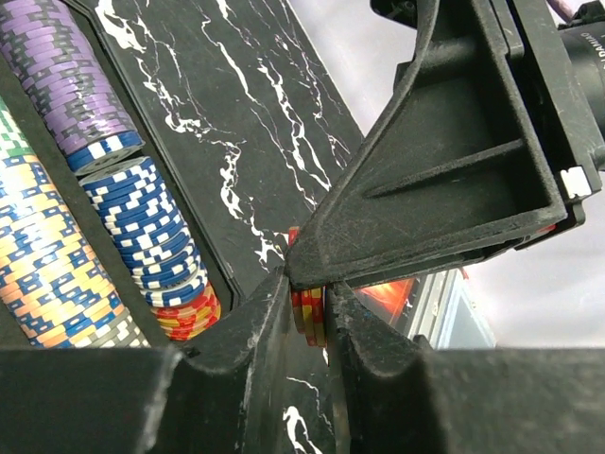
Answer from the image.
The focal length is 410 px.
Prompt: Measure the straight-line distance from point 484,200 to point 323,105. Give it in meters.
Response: about 0.374 meters

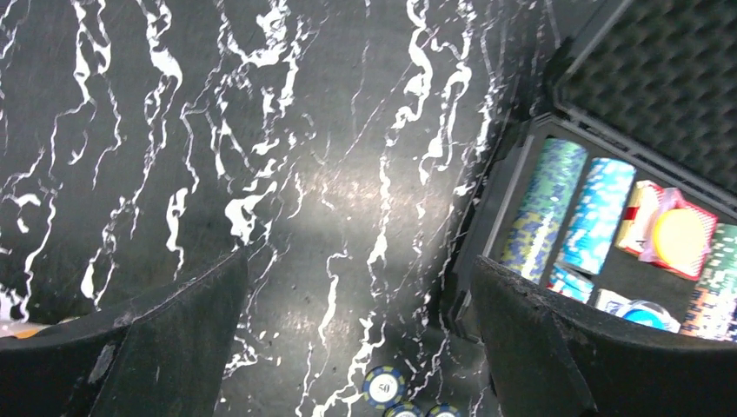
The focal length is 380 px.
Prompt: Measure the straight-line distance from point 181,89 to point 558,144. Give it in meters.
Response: about 0.319 meters

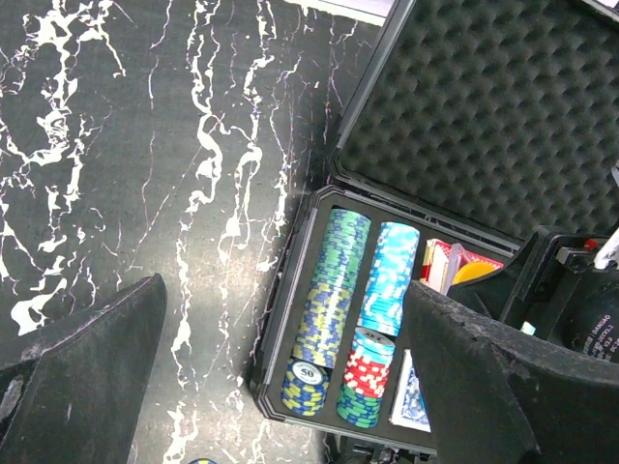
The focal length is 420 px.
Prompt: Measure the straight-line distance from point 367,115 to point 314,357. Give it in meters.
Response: about 0.214 meters

